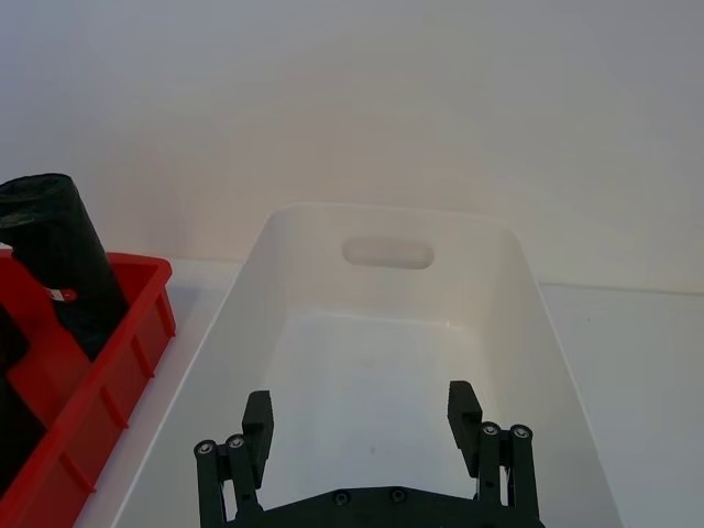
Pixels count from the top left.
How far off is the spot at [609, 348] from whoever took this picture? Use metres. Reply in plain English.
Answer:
Maybe 0.388 m.
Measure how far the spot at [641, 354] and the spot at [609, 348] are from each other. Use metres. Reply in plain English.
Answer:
0.026 m
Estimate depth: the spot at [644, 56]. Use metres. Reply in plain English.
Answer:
The camera is 0.323 m from the spot at [644, 56].
